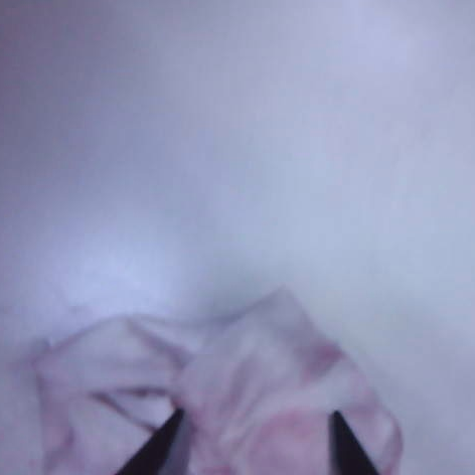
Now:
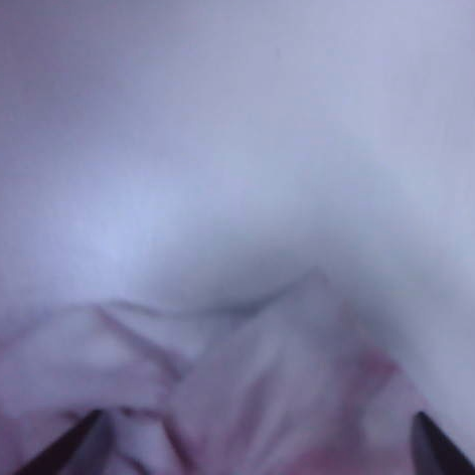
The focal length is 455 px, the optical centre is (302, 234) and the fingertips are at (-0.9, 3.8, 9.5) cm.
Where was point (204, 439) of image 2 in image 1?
[203, 410]
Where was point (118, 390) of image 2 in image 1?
[141, 376]
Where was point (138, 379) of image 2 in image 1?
[155, 368]
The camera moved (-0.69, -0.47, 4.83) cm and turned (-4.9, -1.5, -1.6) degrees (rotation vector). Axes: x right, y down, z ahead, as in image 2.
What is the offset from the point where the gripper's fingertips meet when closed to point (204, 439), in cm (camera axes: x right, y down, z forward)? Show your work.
Match in image 1: (203, 410)
Lens distortion: small
Corrected for the turn = (203, 410) rotated by (4.9, 1.5, 1.6) degrees = (214, 363)
Disparity in y = 363 - 439 = -76 px
Pixels from centre = 363 - 234 = 129 px
Depth = (focal length · move down - pixels from centre · move ahead) / disparity = (455 · (-0.47) - 129 · 4.83) / (-76) = (-213.85 - 623.07) / (-76) = -836.92 / (-76) = 11.0 cm
Right of the camera = (x - centre x) · depth / focal length = (204 - 302) · 11.0 / 455 = -2.4 cm
Down from the camera = (y - centre y) · depth / focal length = (439 - 234) · 11.0 / 455 = 5.0 cm
From the fingertips = (right, down, depth) - fingertips = (-2.4, 5.0, 11.0) - (-0.9, 3.8, 9.5) = (-1.5, 1.2, 1.5) cm
Would closing now pinch that exact spot? maybe
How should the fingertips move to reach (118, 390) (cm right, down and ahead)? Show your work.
Match in image 1: (141, 376)
Lens distortion: small
Corrected for the turn = (141, 376) rotated by (4.9, 1.5, 1.6) degrees = (154, 329)
Disparity in y = 329 - 390 = -61 px
Pixels from centre = 329 - 234 = 95 px
Depth = (focal length · move down - pixels from centre · move ahead) / disparity = (455 · (-0.47) - 95 · 4.83) / (-61) = (-213.85 - 458.85) / (-61) = -672.7 / (-61) = 11.0 cm
Right of the camera = (x - centre x) · depth / focal length = (118 - 302) · 11.0 / 455 = -4.4 cm
Down from the camera = (y - centre y) · depth / focal length = (390 - 234) · 11.0 / 455 = 3.8 cm
From the fingertips = (right, down, depth) - fingertips = (-4.4, 3.8, 11.0) - (-0.9, 3.8, 9.5) = (-3.5, 0.0, 1.5) cm
Would closing now pinch that exact spot? maybe
